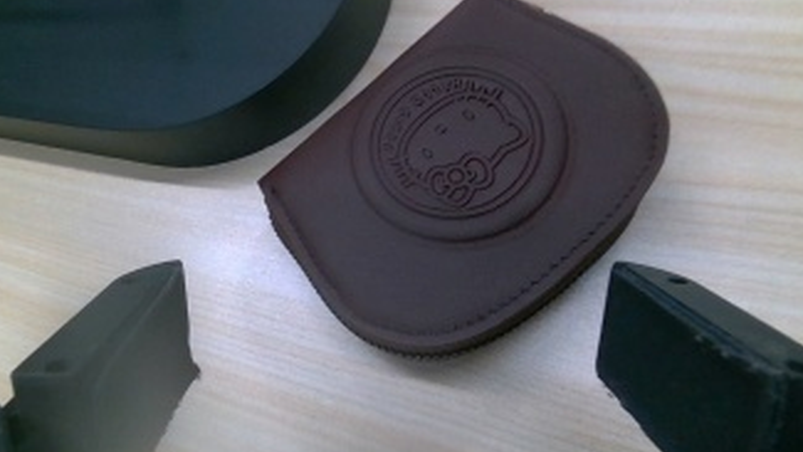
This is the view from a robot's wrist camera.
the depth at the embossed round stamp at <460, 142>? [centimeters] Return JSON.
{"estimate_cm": 15.1}

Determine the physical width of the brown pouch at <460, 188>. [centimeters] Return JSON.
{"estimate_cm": 10.6}

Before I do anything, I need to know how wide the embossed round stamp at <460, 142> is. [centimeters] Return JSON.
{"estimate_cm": 5.8}

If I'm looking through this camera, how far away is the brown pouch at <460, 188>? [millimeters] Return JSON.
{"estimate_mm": 147}

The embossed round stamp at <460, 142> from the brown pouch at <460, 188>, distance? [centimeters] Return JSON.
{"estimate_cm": 1.4}

